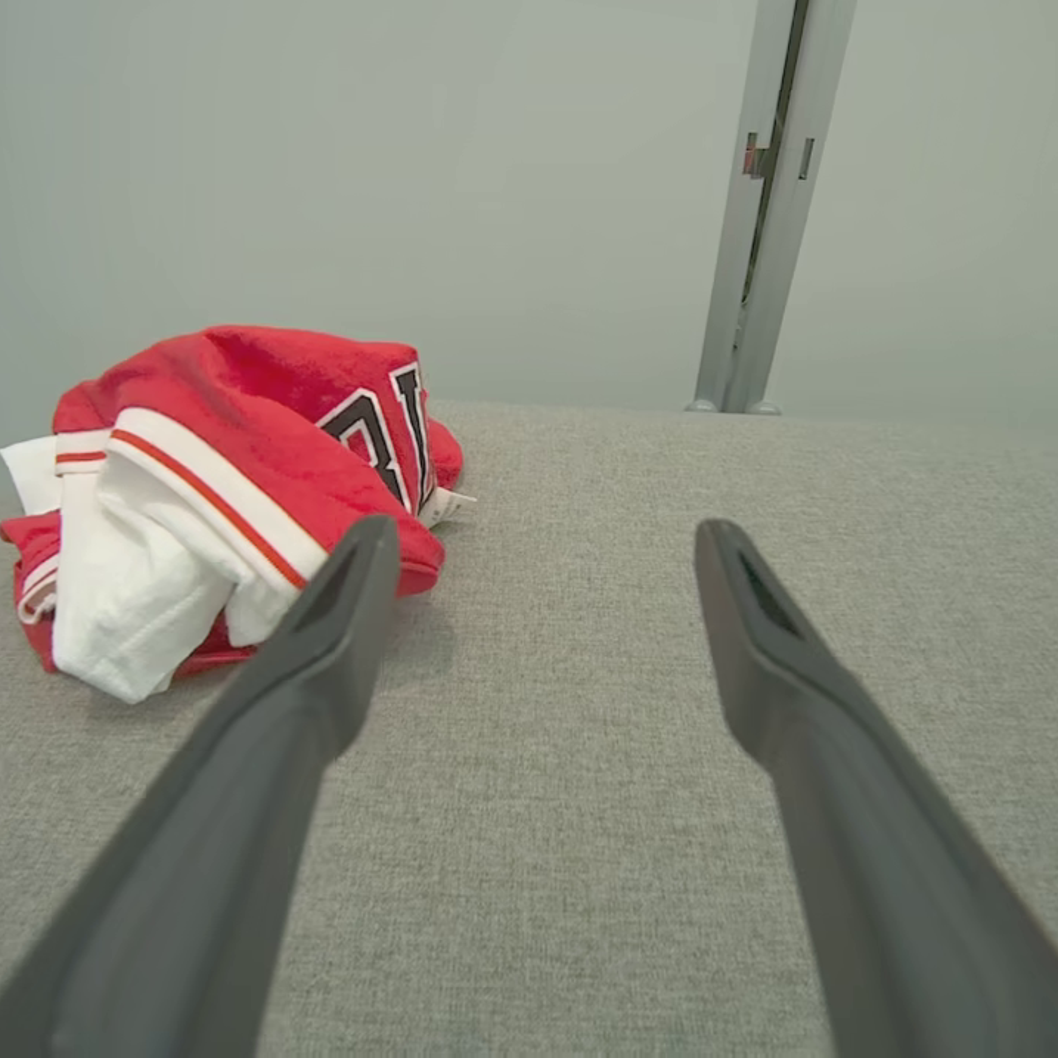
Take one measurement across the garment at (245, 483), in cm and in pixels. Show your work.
Real size ~ 15.7 cm
Opposite edges: (15, 572), (426, 414)
Apparent size = sqrt((426 - 15)**2 + (572 - 414)**2) = 440 px
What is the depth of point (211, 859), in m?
0.060
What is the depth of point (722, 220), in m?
0.668
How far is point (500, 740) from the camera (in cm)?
22.8
